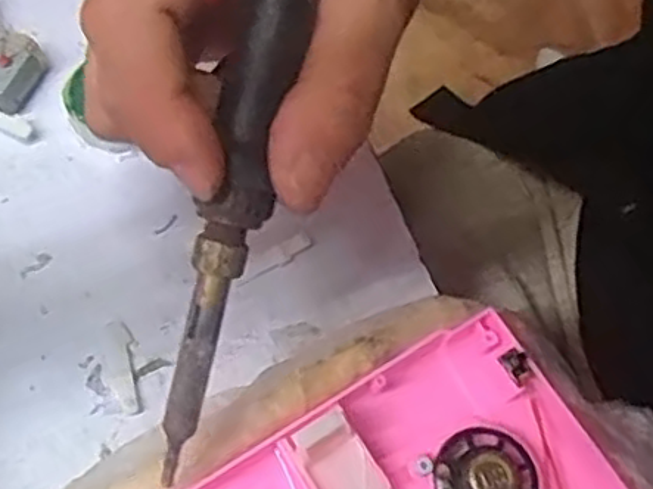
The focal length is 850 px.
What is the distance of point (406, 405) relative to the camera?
25.2cm

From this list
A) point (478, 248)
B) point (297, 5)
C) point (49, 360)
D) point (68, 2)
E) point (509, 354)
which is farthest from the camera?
point (478, 248)

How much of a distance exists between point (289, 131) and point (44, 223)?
0.136m

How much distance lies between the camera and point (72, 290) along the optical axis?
28.2 cm

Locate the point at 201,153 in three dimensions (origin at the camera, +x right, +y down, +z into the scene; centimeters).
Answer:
(-2.7, -1.9, 18.1)

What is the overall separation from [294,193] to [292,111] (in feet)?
0.061

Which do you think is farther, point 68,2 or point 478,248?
point 478,248

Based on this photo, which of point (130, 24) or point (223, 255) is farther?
point (223, 255)

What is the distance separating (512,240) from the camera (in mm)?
377

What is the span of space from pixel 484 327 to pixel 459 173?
0.157 metres

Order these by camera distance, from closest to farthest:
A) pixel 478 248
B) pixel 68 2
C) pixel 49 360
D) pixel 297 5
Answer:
pixel 297 5 → pixel 49 360 → pixel 68 2 → pixel 478 248

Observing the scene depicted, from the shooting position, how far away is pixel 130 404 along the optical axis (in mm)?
268

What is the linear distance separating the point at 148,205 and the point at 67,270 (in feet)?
0.117

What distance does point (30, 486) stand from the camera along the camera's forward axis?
25.8 cm

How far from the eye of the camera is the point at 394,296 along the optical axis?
0.977 feet

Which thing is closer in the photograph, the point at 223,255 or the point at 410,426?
the point at 223,255

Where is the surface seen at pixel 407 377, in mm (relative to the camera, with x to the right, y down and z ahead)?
(24, 39, 255)

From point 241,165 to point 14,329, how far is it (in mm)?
124

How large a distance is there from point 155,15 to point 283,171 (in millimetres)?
43

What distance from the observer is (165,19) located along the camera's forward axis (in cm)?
17.5

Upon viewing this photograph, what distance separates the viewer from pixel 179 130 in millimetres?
179

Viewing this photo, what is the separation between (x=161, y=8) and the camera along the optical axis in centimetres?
17.5

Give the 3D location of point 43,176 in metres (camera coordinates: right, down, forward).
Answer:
(-0.100, -0.024, 0.296)
